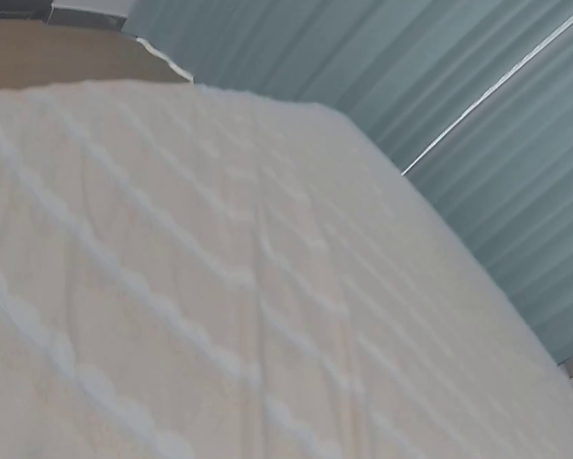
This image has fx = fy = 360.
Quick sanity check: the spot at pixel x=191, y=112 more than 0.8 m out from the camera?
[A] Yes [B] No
[B] No
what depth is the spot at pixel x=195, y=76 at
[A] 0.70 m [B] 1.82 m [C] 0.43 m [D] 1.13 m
[B] 1.82 m
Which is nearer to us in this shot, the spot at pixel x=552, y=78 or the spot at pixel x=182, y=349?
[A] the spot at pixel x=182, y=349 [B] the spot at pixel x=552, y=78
[A] the spot at pixel x=182, y=349
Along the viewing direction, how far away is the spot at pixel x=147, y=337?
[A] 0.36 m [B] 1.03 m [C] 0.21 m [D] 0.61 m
[C] 0.21 m
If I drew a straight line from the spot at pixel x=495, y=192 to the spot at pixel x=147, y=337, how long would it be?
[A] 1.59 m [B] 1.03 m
[A] 1.59 m
